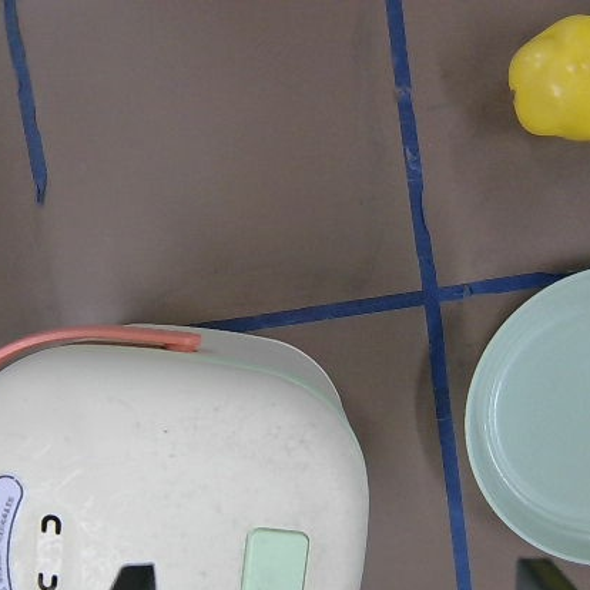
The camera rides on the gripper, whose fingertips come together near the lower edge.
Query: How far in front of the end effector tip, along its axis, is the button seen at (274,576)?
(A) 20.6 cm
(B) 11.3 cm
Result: (B) 11.3 cm
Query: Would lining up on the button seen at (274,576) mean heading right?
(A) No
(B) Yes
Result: (A) No
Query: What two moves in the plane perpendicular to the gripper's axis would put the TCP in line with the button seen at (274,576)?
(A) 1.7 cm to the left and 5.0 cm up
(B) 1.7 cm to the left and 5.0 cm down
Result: (B) 1.7 cm to the left and 5.0 cm down
